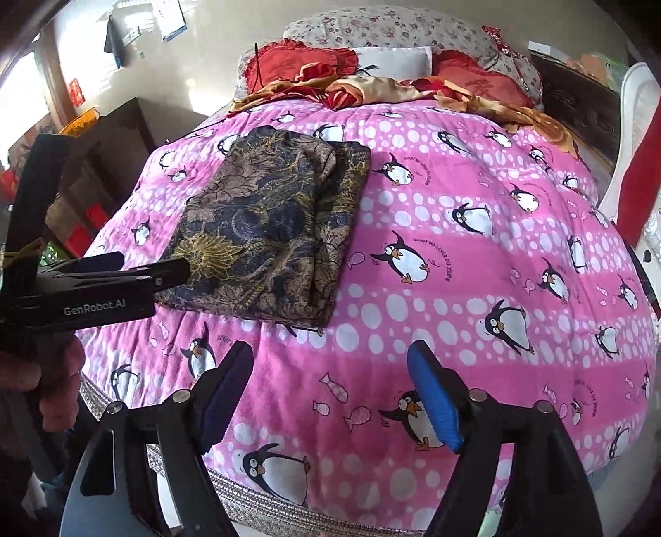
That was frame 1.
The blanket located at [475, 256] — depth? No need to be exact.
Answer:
23 centimetres
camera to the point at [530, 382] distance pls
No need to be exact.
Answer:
14 centimetres
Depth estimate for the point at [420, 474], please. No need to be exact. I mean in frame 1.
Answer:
12 centimetres
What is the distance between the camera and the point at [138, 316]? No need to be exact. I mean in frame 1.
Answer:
10 centimetres
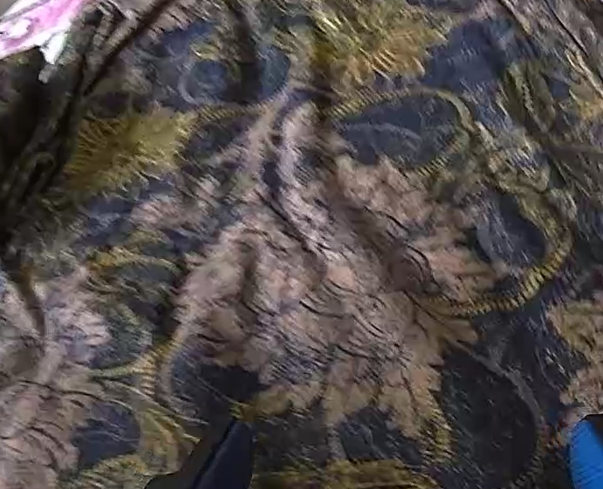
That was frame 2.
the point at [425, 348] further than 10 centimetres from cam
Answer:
Yes
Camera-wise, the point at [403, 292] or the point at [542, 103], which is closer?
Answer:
The point at [403, 292]
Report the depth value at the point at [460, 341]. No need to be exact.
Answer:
19 centimetres
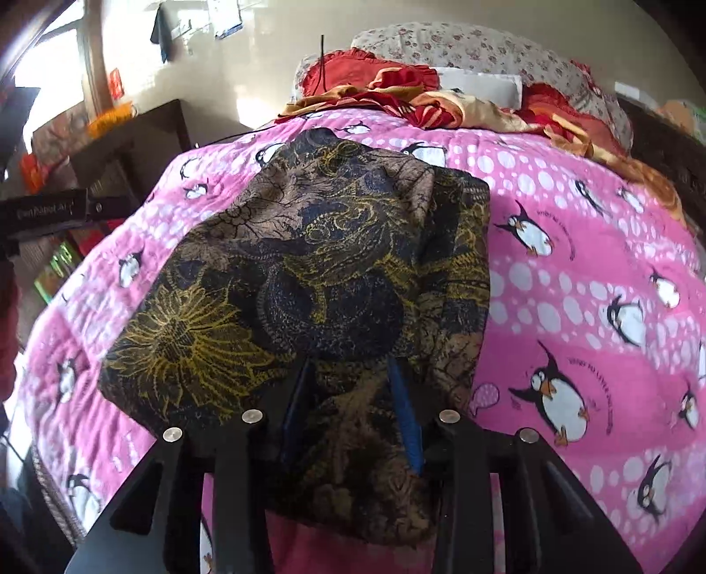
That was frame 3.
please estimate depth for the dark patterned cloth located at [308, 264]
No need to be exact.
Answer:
15 centimetres
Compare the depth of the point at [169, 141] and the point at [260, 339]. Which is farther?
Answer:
The point at [169, 141]
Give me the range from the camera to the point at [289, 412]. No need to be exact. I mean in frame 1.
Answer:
16 centimetres
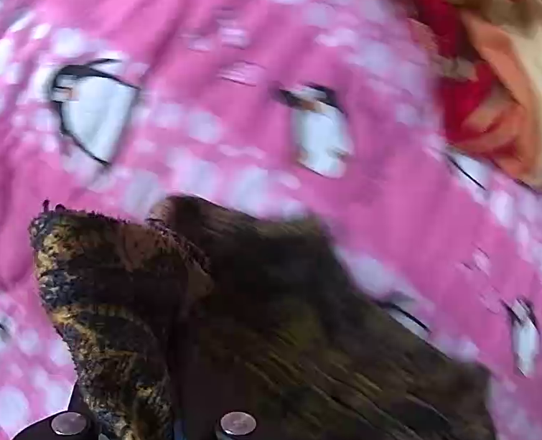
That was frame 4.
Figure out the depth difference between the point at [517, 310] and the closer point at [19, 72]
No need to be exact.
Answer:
6 centimetres
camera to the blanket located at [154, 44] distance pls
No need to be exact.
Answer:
20 centimetres
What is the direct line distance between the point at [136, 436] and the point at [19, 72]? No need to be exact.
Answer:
19 centimetres
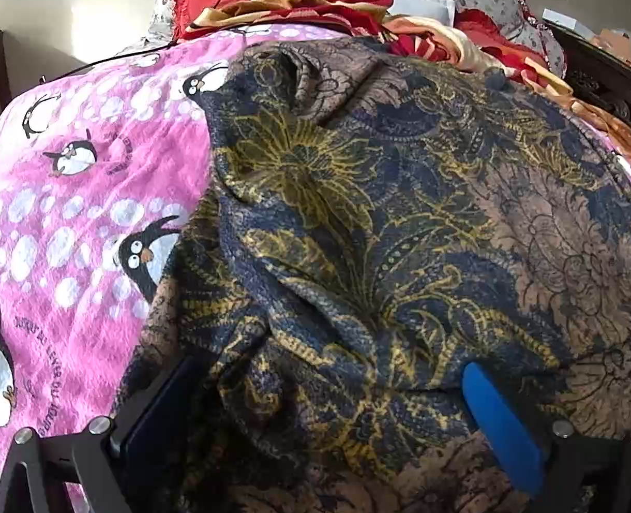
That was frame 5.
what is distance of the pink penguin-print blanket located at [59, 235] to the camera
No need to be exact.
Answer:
12 centimetres
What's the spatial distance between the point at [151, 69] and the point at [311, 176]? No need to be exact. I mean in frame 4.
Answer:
9 centimetres
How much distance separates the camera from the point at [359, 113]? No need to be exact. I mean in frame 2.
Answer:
28 centimetres
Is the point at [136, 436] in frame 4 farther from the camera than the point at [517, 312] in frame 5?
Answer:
No
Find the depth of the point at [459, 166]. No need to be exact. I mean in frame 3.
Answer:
23 centimetres
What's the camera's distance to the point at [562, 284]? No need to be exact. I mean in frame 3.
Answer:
15 centimetres
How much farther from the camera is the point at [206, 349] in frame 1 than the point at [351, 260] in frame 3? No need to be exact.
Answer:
6 centimetres
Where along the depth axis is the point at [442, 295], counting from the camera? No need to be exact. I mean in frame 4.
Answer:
23 centimetres
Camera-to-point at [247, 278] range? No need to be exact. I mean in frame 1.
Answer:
21 centimetres
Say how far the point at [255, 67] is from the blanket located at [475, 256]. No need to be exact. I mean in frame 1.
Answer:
104 centimetres
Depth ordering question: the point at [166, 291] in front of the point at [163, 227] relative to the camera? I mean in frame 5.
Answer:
Yes
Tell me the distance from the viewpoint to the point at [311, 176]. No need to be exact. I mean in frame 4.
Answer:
22 centimetres
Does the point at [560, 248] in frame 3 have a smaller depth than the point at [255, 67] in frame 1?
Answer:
Yes
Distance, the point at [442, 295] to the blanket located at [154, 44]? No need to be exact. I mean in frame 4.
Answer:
20 centimetres
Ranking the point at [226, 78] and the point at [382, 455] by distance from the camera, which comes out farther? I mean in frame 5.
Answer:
The point at [226, 78]
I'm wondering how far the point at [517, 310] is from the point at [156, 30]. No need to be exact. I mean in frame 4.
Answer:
26 centimetres
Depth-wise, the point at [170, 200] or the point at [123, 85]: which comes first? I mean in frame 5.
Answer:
The point at [170, 200]
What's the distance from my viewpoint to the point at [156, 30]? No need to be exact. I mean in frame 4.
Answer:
20 centimetres
